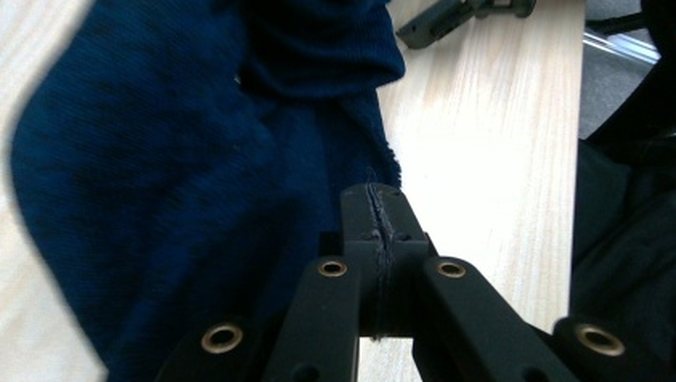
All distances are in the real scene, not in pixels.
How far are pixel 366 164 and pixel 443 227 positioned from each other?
0.184 feet

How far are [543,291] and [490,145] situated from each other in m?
0.089

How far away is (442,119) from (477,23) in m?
0.086

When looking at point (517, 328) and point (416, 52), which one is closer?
point (517, 328)

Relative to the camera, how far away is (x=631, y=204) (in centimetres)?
30.0

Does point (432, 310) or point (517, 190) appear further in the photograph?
point (517, 190)

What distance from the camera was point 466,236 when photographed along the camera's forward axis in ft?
0.640

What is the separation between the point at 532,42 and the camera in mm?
246

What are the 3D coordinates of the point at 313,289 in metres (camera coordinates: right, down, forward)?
(-0.005, 0.019, 0.066)

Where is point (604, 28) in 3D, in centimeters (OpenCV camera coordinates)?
(86.0, -52.6, 111.2)

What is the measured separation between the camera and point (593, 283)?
0.878 ft

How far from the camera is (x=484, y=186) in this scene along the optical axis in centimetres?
20.6

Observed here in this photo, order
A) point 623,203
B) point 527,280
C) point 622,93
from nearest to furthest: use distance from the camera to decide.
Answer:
point 527,280 → point 623,203 → point 622,93

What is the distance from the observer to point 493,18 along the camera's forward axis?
24.8 centimetres

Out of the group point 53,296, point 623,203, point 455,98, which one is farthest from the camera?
point 623,203

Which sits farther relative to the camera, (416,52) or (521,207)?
(416,52)

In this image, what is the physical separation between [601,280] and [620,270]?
0.67 inches

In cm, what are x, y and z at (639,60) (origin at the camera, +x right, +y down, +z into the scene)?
(108.5, -47.1, 124.1)

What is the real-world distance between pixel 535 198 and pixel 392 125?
9.6 centimetres

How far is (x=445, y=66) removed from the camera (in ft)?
0.752

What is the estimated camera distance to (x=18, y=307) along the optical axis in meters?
0.155

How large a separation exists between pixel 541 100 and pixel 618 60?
1374 millimetres

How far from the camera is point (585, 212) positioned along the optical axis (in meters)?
0.301
